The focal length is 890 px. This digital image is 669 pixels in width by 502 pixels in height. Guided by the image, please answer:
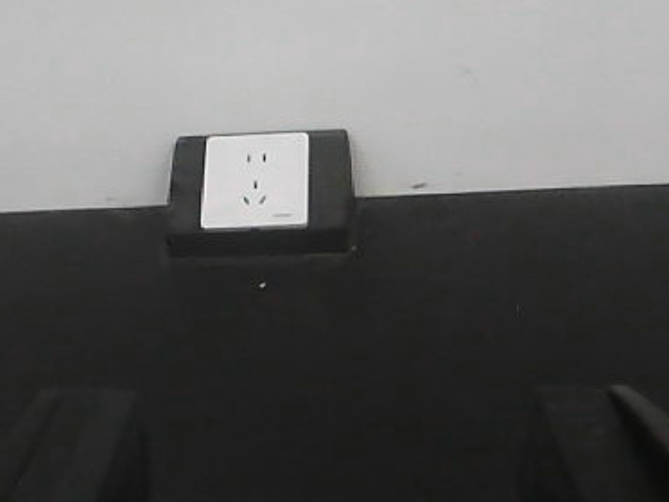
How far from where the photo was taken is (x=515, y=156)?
742 millimetres

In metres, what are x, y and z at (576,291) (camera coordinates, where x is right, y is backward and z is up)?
(0.171, -0.628, -0.028)

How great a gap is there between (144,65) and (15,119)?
0.13 m

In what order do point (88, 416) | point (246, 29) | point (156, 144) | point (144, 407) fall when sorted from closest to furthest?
1. point (88, 416)
2. point (144, 407)
3. point (246, 29)
4. point (156, 144)

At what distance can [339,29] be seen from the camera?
0.69 m

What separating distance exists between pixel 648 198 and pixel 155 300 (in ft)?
1.32

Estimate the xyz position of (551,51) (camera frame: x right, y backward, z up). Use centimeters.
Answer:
(17.1, -69.2, 15.7)

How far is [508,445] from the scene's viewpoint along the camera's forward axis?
1.692 ft

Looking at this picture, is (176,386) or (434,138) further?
(434,138)

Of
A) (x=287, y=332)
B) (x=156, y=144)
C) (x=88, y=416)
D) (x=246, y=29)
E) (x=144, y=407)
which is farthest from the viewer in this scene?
(x=156, y=144)

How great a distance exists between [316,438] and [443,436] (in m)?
0.07

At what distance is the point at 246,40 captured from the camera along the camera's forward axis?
27.68 inches

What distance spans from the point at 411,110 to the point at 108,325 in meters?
0.29

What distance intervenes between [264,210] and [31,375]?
0.690 ft

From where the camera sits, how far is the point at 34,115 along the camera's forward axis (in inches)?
29.47

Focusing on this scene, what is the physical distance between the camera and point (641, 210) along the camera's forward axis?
0.71 metres

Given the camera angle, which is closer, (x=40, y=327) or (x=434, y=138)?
(x=40, y=327)

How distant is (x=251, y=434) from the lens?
540 millimetres

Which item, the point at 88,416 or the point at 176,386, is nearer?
the point at 88,416

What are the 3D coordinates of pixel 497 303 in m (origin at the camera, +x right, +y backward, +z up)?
(0.115, -0.625, -0.037)

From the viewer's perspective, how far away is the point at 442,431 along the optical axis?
529 mm

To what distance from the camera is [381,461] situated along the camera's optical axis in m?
0.51

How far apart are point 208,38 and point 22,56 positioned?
15.6 centimetres
